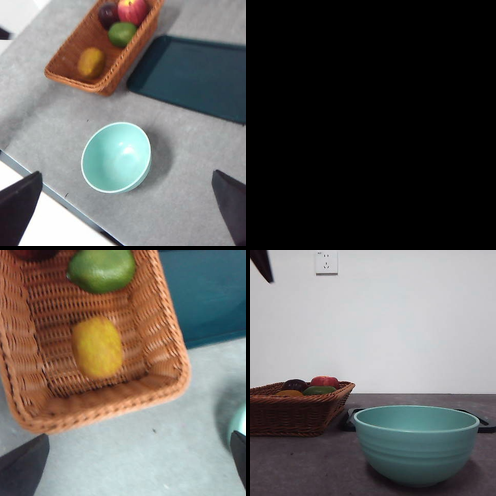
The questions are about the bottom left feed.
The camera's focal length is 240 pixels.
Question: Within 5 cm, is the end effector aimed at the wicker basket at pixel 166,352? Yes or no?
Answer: yes

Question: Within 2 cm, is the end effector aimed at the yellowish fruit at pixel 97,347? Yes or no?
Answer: no

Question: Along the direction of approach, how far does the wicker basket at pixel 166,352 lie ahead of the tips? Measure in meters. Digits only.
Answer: 0.185

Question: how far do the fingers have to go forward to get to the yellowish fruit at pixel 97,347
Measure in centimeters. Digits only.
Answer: 15.8

